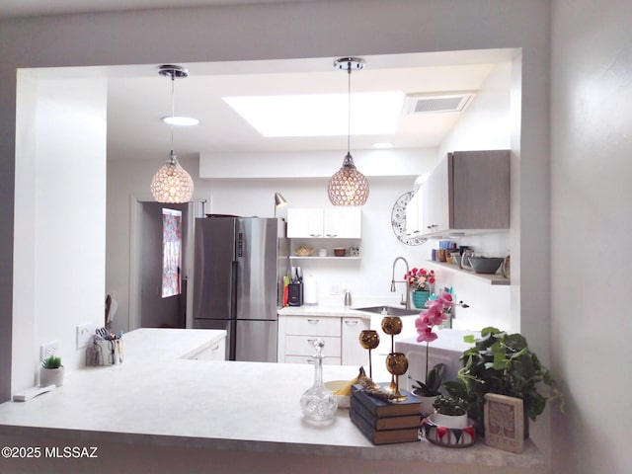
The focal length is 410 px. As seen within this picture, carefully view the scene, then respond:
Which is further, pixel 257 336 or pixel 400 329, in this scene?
pixel 257 336

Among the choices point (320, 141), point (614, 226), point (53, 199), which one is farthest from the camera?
point (320, 141)

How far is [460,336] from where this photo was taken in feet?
6.20

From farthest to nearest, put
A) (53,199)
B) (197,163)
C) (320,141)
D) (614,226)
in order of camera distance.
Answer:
1. (197,163)
2. (320,141)
3. (53,199)
4. (614,226)

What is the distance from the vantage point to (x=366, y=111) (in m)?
3.58

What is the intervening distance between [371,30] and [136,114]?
2413 mm

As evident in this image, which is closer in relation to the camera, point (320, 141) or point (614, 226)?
point (614, 226)

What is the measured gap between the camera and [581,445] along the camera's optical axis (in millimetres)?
1312

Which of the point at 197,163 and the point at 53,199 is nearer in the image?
the point at 53,199

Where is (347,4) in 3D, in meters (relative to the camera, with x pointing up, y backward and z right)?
(0.94, -1.66, 0.13)

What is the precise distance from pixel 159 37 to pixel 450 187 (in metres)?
1.42

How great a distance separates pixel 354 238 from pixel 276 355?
61.3 inches

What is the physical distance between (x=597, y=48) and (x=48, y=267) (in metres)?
2.30

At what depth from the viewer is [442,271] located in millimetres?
4223

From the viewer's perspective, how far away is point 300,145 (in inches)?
171

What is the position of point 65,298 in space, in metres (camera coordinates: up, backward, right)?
(-0.31, -2.02, -1.24)

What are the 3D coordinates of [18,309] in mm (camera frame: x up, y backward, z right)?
(-309, -1743, -1268)

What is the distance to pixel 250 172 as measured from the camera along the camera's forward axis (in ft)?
15.4

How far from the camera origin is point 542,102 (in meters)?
1.55

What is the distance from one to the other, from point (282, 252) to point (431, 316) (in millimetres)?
3192

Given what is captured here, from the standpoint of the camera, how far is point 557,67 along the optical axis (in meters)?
1.49

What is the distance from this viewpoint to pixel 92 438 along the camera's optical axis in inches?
56.9

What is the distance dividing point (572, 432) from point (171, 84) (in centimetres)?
277
